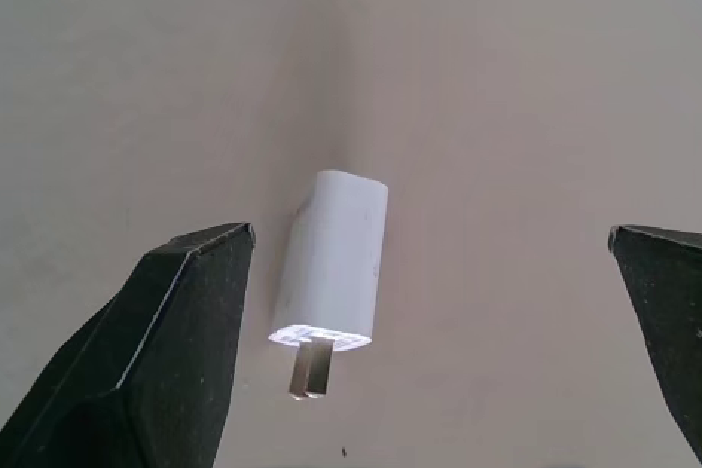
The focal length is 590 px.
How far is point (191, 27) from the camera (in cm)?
18.7
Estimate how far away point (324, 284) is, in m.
0.15
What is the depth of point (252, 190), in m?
0.17
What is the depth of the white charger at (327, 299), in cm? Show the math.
Real span ≈ 5.9 cm
Edges: (309, 398), (351, 174)
Span in pixels = √((351 − 309)² + (398 − 174)²) = 228 px
Depth = focal length × real span / span in pixels = 590 × 5.9 / 228 = 15.3 cm
